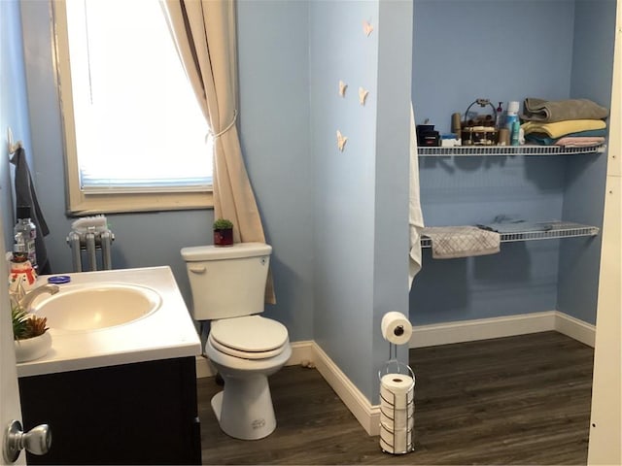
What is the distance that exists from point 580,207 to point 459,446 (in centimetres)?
198

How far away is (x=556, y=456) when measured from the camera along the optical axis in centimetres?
239

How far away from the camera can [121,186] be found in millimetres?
2916

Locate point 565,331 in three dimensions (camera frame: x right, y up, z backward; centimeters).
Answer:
(174, -68, -385)

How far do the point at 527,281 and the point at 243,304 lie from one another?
2.06m

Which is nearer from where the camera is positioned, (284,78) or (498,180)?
(284,78)

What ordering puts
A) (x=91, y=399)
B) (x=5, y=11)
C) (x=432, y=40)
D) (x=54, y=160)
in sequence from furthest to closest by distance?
1. (x=432, y=40)
2. (x=54, y=160)
3. (x=5, y=11)
4. (x=91, y=399)

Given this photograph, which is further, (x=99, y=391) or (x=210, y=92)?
(x=210, y=92)

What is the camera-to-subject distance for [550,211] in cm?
380

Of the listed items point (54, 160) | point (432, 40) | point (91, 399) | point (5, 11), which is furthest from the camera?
point (432, 40)

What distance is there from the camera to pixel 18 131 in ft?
8.21

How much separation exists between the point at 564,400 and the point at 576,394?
0.12 metres

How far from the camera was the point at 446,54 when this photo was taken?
3.41 m

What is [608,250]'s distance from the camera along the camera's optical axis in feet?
3.29

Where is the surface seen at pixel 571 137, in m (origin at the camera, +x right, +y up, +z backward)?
(1.58, 0.58, -3.40)

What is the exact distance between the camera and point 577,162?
12.1 feet

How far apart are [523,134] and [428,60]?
752 mm

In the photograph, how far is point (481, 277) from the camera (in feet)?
12.3

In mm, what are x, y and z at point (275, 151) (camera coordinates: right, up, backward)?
(-198, 453, -3133)

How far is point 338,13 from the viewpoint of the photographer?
2.69 m

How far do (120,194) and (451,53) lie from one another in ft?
6.92

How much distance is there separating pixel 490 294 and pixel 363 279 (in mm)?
1529

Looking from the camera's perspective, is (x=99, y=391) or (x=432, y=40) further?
(x=432, y=40)
